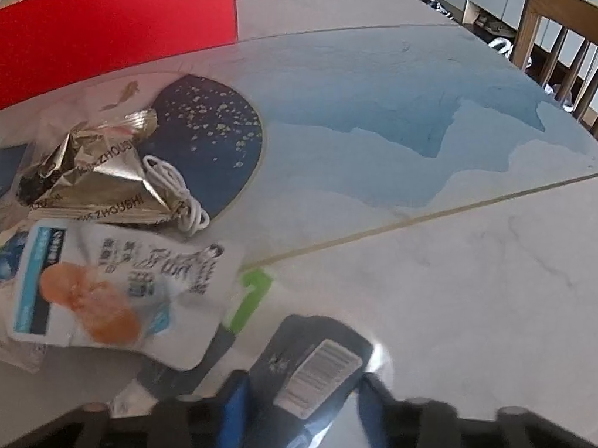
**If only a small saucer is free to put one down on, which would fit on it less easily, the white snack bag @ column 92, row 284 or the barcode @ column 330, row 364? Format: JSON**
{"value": "the white snack bag"}

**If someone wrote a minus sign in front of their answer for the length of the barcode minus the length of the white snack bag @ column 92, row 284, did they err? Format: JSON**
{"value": "no"}

